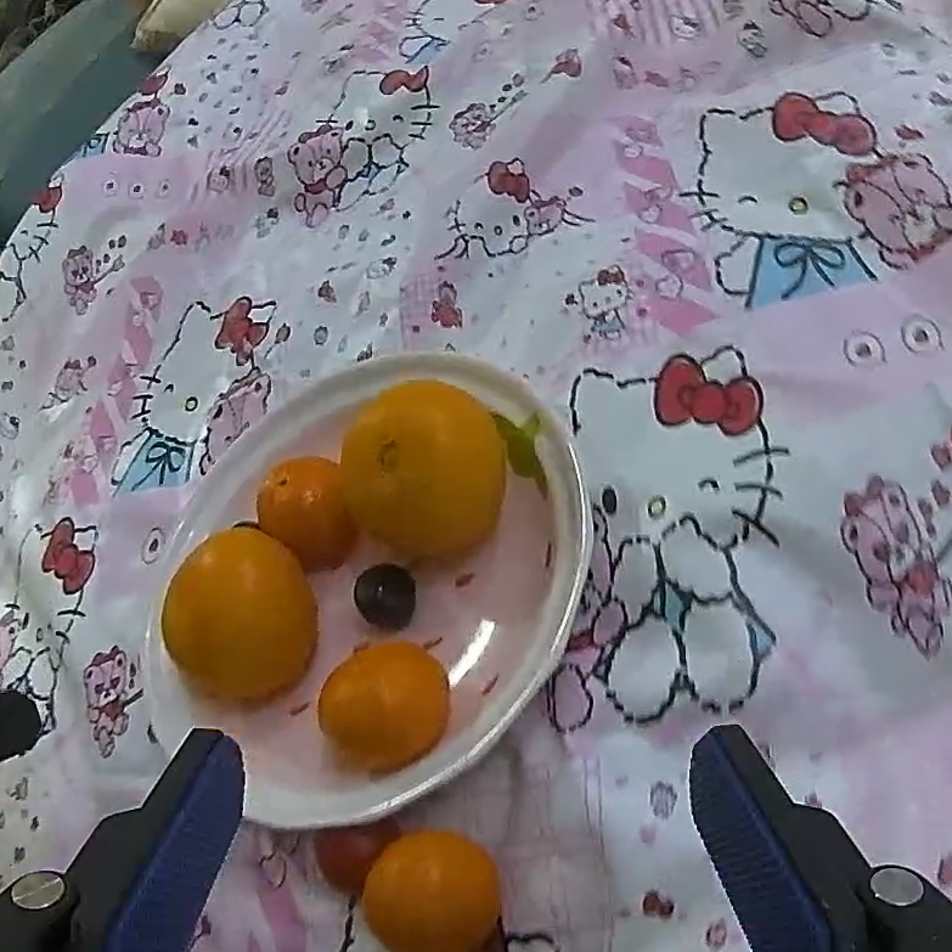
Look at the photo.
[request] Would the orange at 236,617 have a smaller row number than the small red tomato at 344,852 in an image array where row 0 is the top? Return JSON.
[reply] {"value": "yes"}
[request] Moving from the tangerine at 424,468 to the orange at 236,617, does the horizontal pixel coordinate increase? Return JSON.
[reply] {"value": "no"}
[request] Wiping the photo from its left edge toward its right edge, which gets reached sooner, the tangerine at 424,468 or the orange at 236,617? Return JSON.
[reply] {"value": "the orange"}
